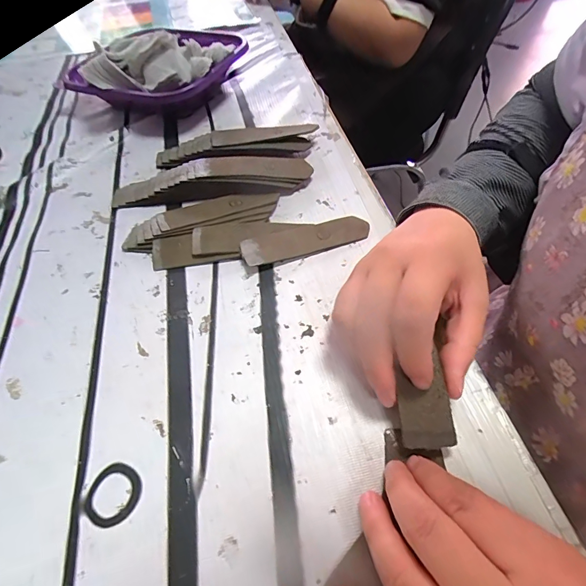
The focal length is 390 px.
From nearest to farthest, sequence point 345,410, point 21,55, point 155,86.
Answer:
point 345,410
point 155,86
point 21,55

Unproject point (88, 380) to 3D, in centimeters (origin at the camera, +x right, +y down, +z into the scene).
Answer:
(-13.3, 5.7, 25.4)

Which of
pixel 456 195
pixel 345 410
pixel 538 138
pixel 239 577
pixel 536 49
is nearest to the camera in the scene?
pixel 239 577

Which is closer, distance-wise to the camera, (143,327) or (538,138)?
(143,327)

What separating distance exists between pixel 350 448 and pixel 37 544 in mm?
169

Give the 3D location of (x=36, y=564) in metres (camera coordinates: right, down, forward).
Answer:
(-0.126, 0.133, 0.192)

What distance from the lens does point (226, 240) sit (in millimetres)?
318

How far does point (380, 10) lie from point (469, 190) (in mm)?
488

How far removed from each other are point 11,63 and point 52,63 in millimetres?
71

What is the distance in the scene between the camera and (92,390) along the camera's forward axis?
252mm

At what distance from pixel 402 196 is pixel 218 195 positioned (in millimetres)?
1049

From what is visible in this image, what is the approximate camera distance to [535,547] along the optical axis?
14.2cm

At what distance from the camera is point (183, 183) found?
0.35 metres

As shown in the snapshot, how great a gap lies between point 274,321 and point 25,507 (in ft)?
0.57

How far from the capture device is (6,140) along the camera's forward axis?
43.8cm

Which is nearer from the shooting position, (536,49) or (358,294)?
(358,294)

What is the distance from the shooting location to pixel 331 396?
0.24m

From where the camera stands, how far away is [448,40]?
71.6 centimetres

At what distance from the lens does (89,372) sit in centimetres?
25.8

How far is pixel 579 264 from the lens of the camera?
0.19 meters

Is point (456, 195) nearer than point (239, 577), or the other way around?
point (239, 577)

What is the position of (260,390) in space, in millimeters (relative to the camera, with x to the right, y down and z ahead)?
(-20, 61, 245)

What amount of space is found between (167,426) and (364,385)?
12.2cm
